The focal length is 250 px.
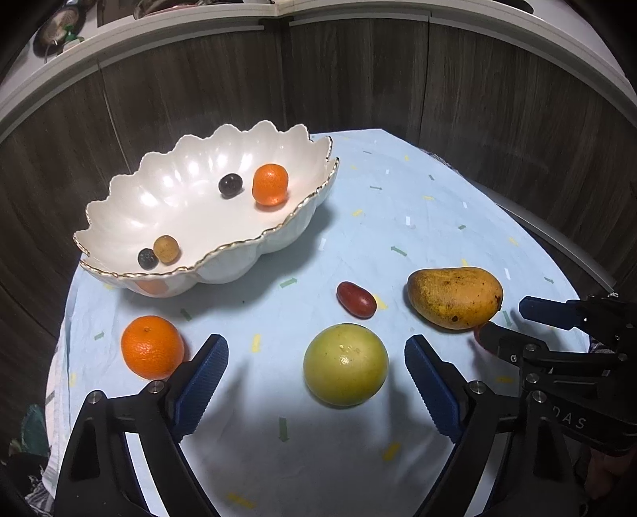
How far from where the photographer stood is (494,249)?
0.685 ft

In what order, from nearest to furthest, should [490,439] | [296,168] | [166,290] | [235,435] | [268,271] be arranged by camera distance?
[490,439], [235,435], [166,290], [268,271], [296,168]

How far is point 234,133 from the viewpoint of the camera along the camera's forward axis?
29.8cm

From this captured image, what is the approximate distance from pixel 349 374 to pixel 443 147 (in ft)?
1.561

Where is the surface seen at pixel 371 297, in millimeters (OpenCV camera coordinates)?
(39, 20, 170)

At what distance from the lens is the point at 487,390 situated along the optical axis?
63 millimetres

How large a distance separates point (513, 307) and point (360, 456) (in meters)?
0.176

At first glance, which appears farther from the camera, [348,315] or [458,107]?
[458,107]

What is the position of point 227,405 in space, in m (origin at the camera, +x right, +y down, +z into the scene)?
(-0.056, 0.086, 0.131)

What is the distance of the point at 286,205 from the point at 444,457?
0.257 m

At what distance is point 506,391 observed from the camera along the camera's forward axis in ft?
0.389

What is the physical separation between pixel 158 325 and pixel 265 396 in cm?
8.4

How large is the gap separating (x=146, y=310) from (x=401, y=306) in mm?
215

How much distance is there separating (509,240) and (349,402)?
250 millimetres

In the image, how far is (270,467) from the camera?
105 millimetres

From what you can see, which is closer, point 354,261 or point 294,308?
point 294,308

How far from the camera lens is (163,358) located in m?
0.125

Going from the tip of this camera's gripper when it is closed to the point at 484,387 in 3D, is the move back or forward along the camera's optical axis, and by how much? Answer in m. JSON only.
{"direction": "back", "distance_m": 0.066}

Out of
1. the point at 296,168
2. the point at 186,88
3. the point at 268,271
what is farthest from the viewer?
the point at 186,88

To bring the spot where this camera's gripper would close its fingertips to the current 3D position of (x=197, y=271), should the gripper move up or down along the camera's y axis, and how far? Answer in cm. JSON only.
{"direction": "up", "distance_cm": 3.4}

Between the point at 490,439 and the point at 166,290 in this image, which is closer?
the point at 490,439

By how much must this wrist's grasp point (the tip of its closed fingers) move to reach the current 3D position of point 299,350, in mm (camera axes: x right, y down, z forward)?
(-10, 19, 27)

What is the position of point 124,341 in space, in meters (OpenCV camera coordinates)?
(-0.128, 0.048, 0.121)

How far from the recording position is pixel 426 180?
298mm

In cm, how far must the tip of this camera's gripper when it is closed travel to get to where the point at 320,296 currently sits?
5.8

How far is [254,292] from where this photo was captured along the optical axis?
0.192 m

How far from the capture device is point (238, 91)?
445 millimetres
